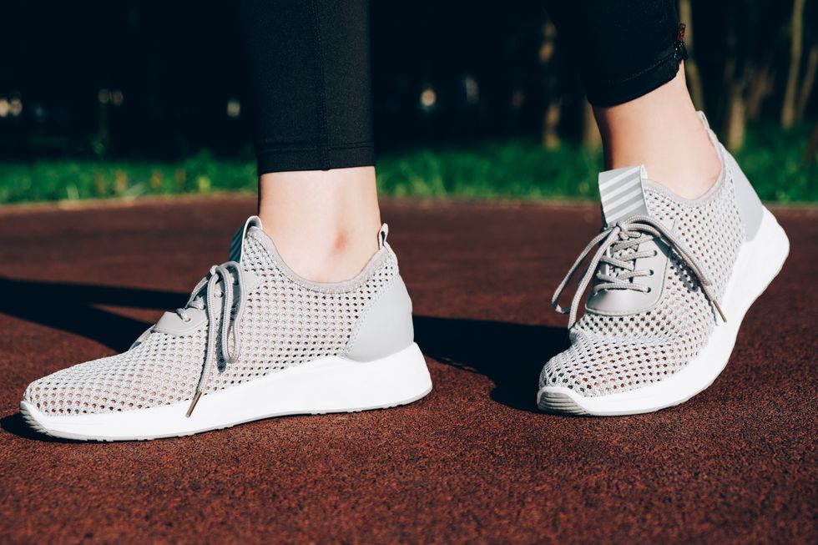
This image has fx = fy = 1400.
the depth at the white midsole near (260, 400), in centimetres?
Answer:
approximately 89.0 cm
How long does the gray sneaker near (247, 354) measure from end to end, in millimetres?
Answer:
approximately 258 mm
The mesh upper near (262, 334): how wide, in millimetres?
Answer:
approximately 93 mm
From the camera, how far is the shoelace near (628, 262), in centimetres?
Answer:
approximately 93.4 cm
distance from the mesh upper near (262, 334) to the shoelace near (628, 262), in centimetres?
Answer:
approximately 24.8 cm
